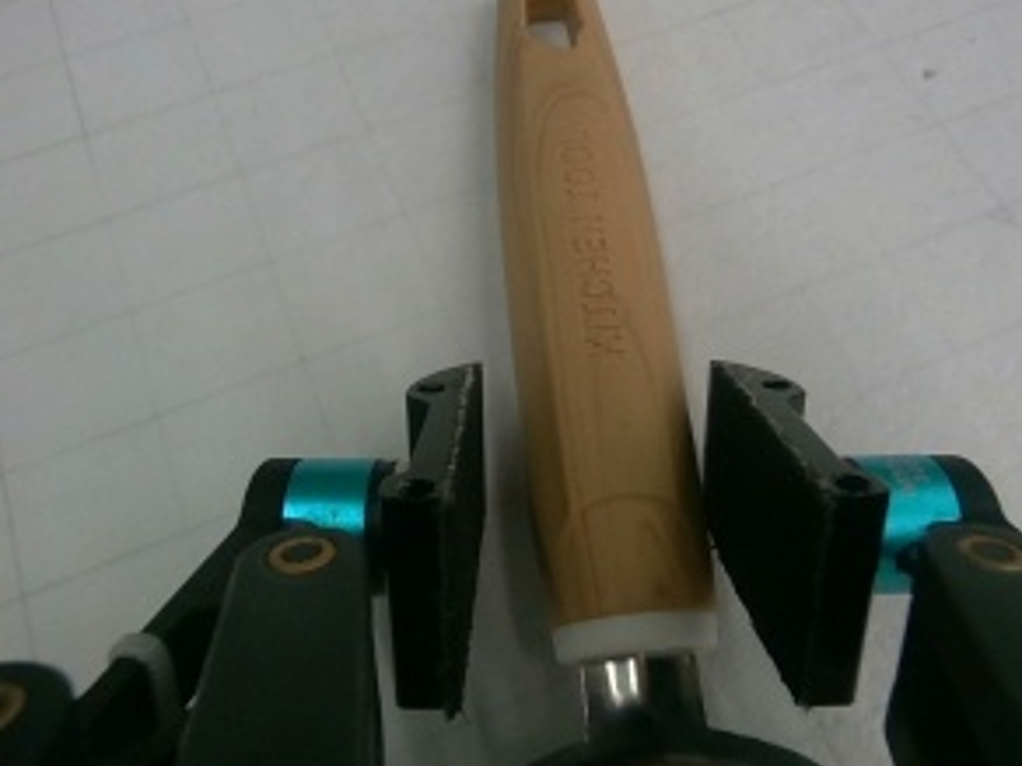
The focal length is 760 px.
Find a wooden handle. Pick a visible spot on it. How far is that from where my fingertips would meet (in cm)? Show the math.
Where the fingertips would meet: pixel (577, 442), depth ≈ 11.2 cm
Wooden handle: pixel (614, 470), depth ≈ 9.2 cm
Ahead = object depth - fingertip depth = 9.2 - 11.2 = -2.0 cm
Right of the fingertips ≈ 0.3 cm
Down from the fingertips ≈ 0.2 cm
Total distance = sqrt(ahead^2 + right^2 + down^2) = sqrt((-2.0)^2 + 0.3^2 + 0.2^2) = 2.0 cm
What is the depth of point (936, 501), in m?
0.073
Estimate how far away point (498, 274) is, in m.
0.125
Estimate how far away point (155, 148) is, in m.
0.135
